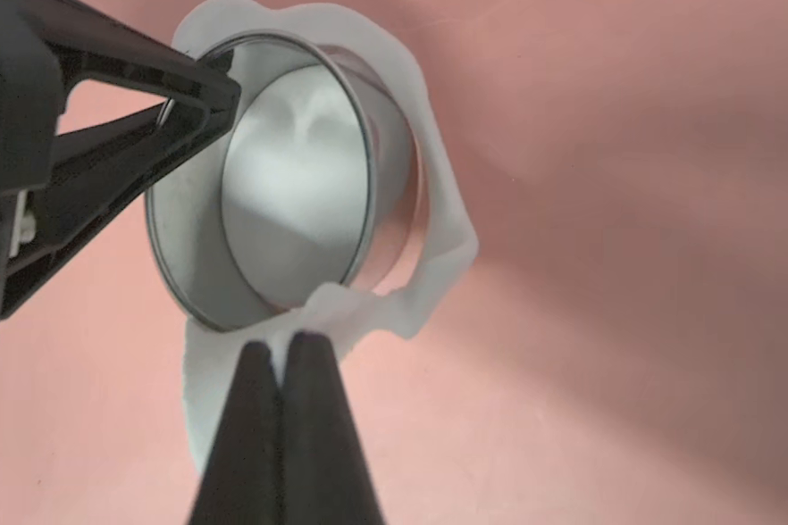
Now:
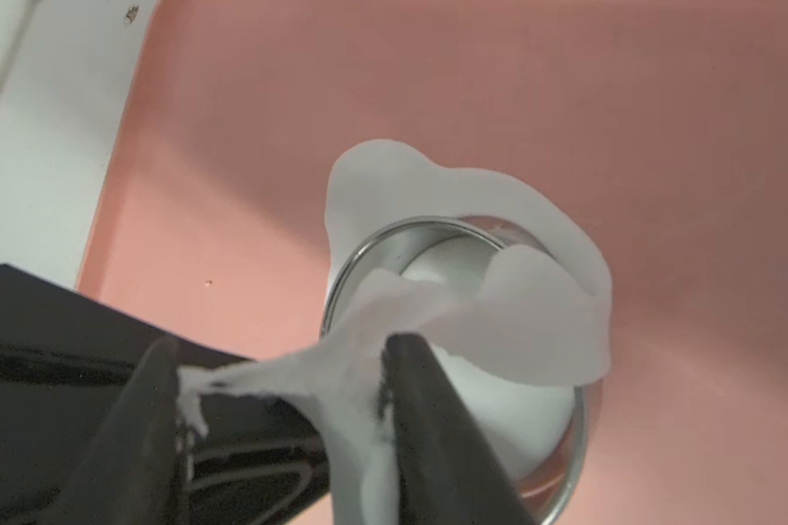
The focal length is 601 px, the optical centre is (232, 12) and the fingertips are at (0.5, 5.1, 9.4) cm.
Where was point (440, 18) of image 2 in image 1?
out of view
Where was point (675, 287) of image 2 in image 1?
[480, 73]
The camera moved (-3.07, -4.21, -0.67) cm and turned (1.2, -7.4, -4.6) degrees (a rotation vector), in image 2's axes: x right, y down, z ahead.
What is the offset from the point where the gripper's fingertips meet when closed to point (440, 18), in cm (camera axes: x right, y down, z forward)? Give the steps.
Match in image 1: out of view, so can't triangulate
Depth by eye ≈ 21.2 cm
Right of the camera = (x - centre x) · depth / focal length = (440 - 232) · 21.2 / 601 = 7.3 cm
Down from the camera = (y - centre y) · depth / focal length = (18 - 12) · 21.2 / 601 = 0.2 cm
From the fingertips = (right, down, depth) - fingertips = (7.3, 0.2, 21.2) - (0.5, 5.1, 9.4) = (6.8, -4.9, 11.8) cm
Would the fingertips close on that exact spot? no
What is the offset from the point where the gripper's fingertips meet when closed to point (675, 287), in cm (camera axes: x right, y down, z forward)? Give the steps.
Match in image 1: (480, 73)
Lens distortion: small, but non-square pixels can throw off triangulation
Depth by eye ≈ 15.3 cm
Right of the camera ≈ 11.3 cm
Down from the camera ≈ 6.6 cm
From the fingertips = (right, down, depth) - fingertips = (11.3, 6.6, 15.3) - (0.5, 5.1, 9.4) = (10.8, 1.5, 5.9) cm
Would the fingertips close on that exact spot? no
